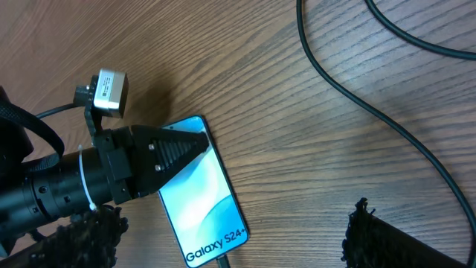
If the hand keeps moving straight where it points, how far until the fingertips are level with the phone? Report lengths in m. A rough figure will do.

0.15 metres.

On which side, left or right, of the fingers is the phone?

Left.

